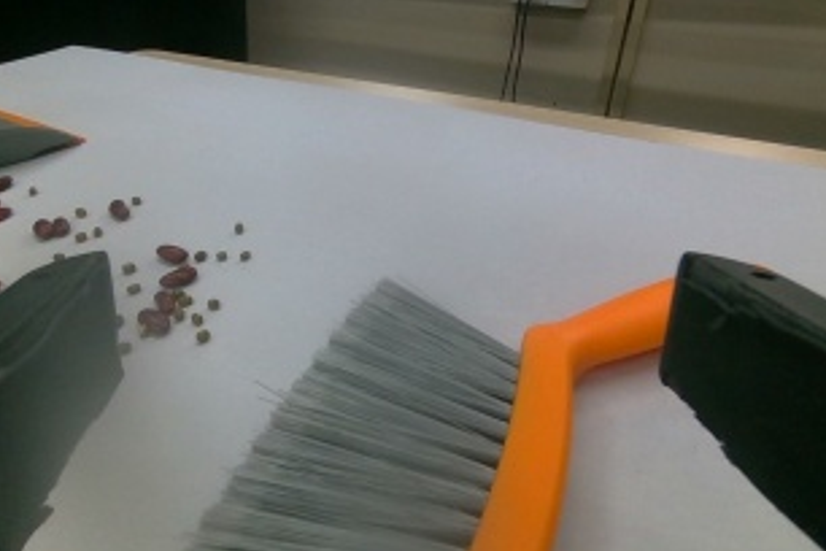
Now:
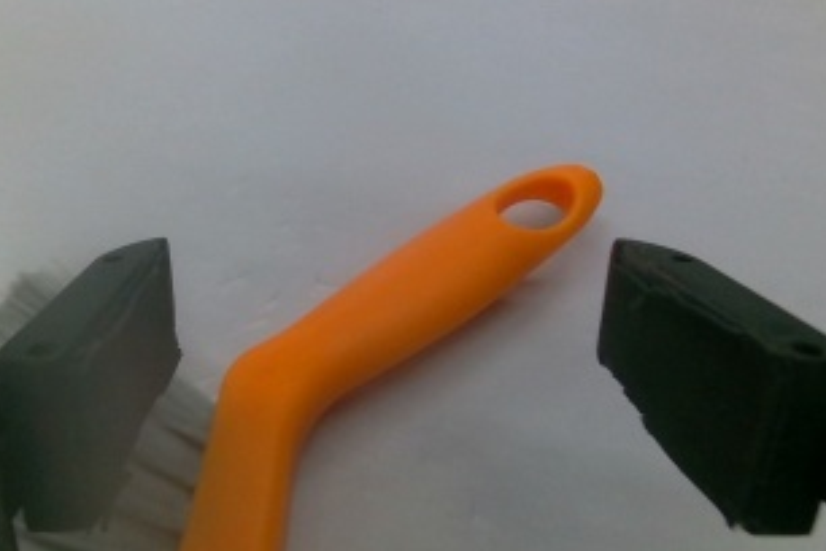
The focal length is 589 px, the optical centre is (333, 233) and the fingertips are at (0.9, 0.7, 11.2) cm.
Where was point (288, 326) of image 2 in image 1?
[557, 319]
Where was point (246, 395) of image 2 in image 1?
[541, 344]
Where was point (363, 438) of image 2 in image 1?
[610, 396]
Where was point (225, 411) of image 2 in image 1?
[530, 349]
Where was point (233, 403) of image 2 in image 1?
[534, 346]
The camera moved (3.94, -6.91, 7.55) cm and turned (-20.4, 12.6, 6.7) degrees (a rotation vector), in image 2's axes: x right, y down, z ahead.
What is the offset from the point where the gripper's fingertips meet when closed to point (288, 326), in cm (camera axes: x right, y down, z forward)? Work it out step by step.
In image 1: (557, 319)
Lens distortion: small
With the camera's turn undone = (557, 319) rotated by (20.4, -12.6, -6.7) degrees = (416, 89)
Shift in y = 89 - 326 = -237 px
Pixels from centre = 89 - 233 = -144 px
Depth = (focal length * move down - pixels from centre * move ahead) / shift = (589 * (-6.91) - (-144) * 7.55) / (-237) = (-4069.99 - (-1087.2)) / (-237) = -2982.79 / (-237) = 12.6 cm
Right of the camera = (x - centre x) * depth / focal length = (288 - 333) * 12.6 / 589 = -1.0 cm
Down from the camera = (y - centre y) * depth / focal length = (326 - 233) * 12.6 / 589 = 2.0 cm
From the fingertips = (right, down, depth) - fingertips = (-1.0, 2.0, 12.6) - (0.9, 0.7, 11.2) = (-1.9, 1.3, 1.4) cm
Between the fingers? maybe
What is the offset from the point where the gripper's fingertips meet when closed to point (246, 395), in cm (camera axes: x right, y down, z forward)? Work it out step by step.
In image 1: (541, 344)
Lens distortion: small
With the camera's turn undone = (541, 344) rotated by (20.4, -12.6, -6.7) degrees = (402, 115)
Shift in y = 115 - 395 = -280 px
Pixels from centre = 115 - 233 = -118 px
Depth = (focal length * move down - pixels from centre * move ahead) / shift = (589 * (-6.91) - (-118) * 7.55) / (-280) = (-4069.99 - (-890.9)) / (-280) = -3179.09 / (-280) = 11.4 cm
Right of the camera = (x - centre x) * depth / focal length = (246 - 333) * 11.4 / 589 = -1.7 cm
Down from the camera = (y - centre y) * depth / focal length = (395 - 233) * 11.4 / 589 = 3.1 cm
From the fingertips = (right, down, depth) - fingertips = (-1.7, 3.1, 11.4) - (0.9, 0.7, 11.2) = (-2.6, 2.4, 0.2) cm
Between the fingers? no
